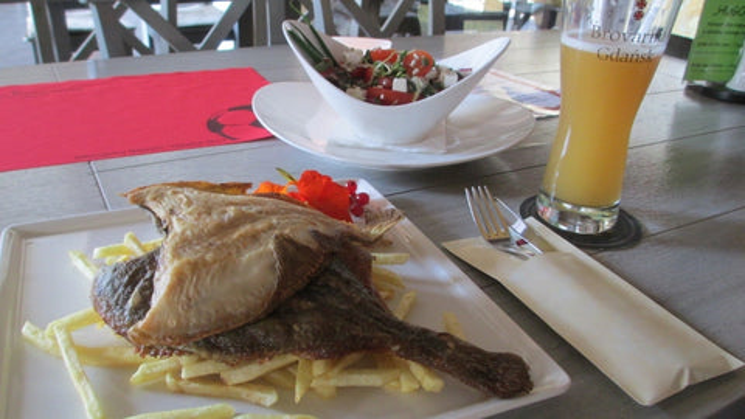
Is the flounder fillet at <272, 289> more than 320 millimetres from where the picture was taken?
yes
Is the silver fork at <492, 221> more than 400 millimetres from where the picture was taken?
yes
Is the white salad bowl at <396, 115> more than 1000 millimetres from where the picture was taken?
no
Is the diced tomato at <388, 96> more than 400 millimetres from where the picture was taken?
yes
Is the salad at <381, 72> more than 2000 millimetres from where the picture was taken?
no
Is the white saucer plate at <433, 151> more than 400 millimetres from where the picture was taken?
yes
